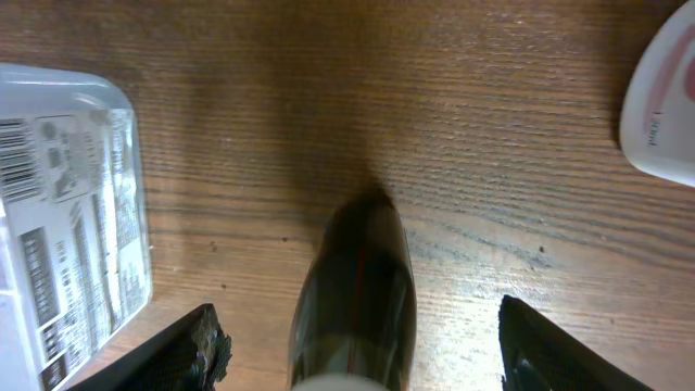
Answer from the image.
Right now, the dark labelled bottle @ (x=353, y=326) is 1.8 cm from the gripper tips.
